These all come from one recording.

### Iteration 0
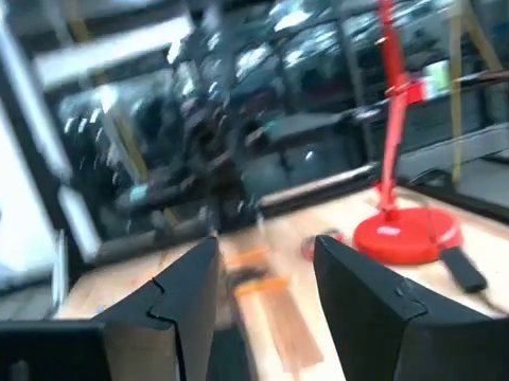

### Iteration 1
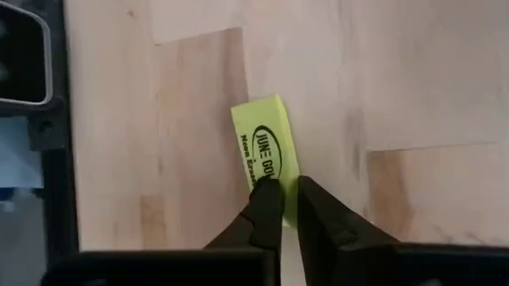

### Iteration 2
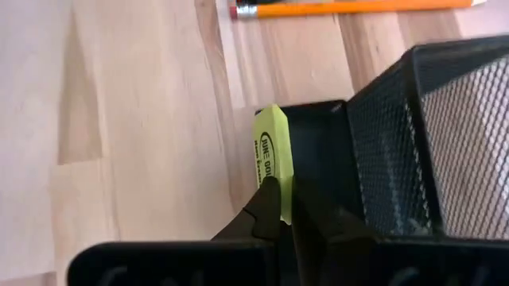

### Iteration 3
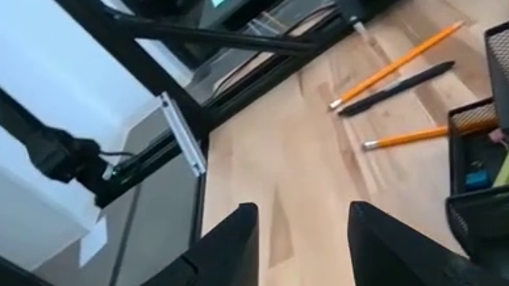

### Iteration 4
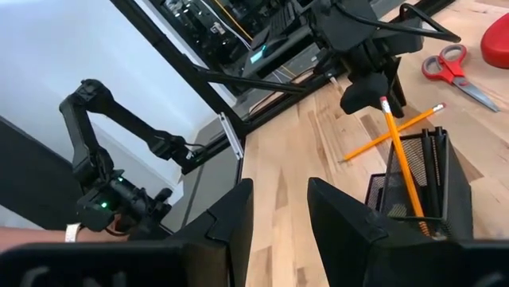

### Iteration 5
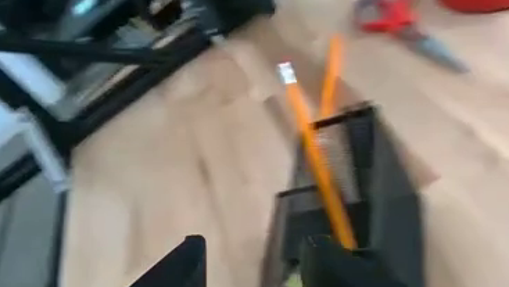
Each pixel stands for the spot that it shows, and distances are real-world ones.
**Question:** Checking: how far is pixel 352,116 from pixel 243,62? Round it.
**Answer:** They're about 0.4 m apart.

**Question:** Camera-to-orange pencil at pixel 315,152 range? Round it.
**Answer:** It's 0.3 m away.

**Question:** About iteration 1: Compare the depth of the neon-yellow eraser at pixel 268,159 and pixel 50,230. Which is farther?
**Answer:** Pixel 50,230, I'd say.

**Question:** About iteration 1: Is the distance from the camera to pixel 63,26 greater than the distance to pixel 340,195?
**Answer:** Yep

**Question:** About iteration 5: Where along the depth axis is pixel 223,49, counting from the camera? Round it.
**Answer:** It's about 0.7 m away.

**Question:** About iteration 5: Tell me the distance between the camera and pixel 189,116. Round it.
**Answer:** Around 0.6 m.

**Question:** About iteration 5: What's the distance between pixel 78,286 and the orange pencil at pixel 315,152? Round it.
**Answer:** Close to 0.3 m.

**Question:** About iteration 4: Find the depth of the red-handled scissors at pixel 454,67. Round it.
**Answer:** I'd say 0.4 m.

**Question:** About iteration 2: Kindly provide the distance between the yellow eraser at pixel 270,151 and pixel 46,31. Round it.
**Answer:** Straight line: 0.2 m.

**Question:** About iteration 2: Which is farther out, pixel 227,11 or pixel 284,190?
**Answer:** Pixel 227,11, it's more distant.

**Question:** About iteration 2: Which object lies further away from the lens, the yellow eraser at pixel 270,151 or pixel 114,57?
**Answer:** That's pixel 114,57.

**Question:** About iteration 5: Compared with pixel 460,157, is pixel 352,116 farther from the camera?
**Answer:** Nope

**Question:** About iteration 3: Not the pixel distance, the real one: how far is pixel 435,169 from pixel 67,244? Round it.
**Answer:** Straight line: 3.2 m.

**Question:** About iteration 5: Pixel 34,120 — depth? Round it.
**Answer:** Roughly 0.7 m from the viewpoint.

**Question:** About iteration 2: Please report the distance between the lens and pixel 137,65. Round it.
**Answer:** Approximately 0.2 m.

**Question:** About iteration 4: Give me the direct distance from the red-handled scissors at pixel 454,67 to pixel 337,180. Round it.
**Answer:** It's about 0.3 m.

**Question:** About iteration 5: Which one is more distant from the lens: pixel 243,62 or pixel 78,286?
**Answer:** Pixel 243,62 is the farther one.

